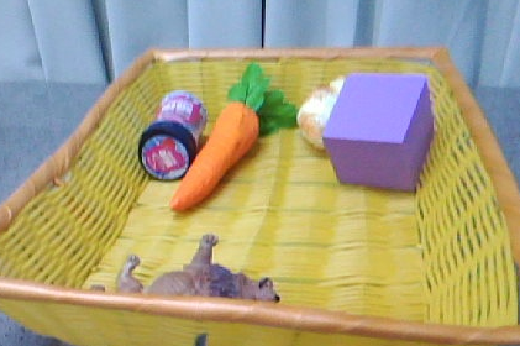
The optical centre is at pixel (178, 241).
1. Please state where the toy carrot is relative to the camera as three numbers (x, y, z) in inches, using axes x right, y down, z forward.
(2.9, -4.8, 22.1)
